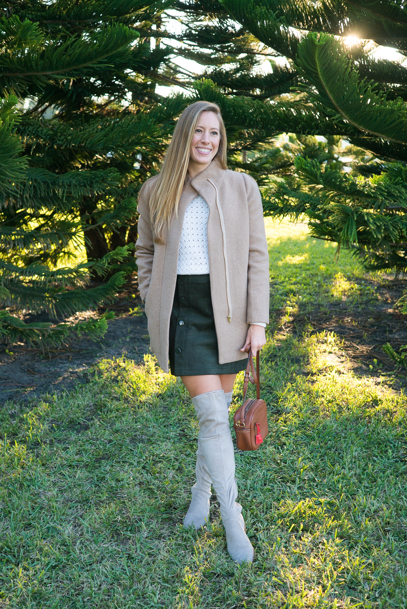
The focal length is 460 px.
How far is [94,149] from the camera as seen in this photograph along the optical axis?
3.88m

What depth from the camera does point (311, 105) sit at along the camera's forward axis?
4.46 meters

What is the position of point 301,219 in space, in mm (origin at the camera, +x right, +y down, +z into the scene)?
(810, -702, 3787)

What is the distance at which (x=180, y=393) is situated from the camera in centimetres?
369

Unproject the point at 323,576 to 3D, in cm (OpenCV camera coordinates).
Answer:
(50, 115, 192)

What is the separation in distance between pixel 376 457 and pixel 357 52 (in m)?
3.31

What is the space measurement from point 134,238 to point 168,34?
2.51 m

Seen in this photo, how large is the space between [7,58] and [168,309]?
2486mm

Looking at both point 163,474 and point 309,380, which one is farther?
point 309,380

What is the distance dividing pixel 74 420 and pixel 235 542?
1697 mm

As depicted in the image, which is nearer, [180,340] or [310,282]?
[180,340]

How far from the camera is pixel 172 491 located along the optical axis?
101 inches

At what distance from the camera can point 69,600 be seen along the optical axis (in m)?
1.91

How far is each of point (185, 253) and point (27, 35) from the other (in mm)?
2085

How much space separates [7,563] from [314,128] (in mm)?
3859

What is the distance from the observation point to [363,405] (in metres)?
3.37

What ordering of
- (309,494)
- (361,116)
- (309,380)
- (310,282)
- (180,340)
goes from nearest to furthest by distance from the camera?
(180,340)
(309,494)
(361,116)
(309,380)
(310,282)

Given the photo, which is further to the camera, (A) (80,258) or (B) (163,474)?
(A) (80,258)

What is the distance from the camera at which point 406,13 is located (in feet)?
11.1

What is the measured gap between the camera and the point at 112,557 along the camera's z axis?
211 cm

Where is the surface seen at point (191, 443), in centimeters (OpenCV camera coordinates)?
(-8, 92, 303)

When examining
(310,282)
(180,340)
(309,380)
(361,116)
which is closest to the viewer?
(180,340)

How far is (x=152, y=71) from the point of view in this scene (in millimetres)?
5004
